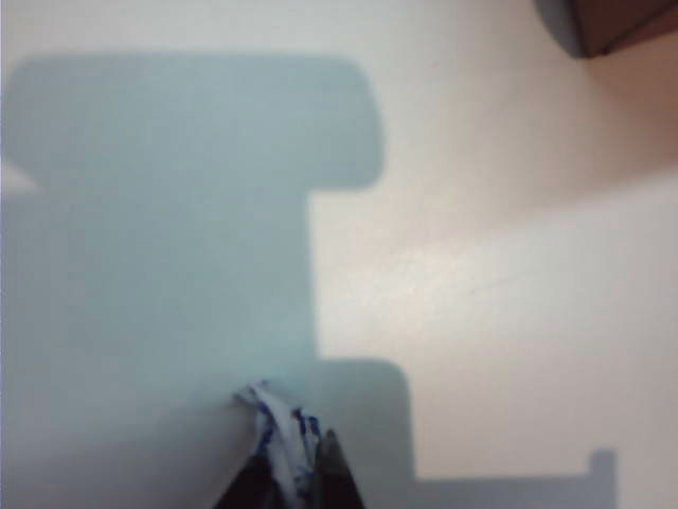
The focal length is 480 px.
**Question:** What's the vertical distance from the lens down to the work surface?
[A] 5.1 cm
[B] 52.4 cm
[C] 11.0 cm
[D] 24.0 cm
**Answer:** [C] 11.0 cm

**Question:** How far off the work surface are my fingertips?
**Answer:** 1.9 cm.

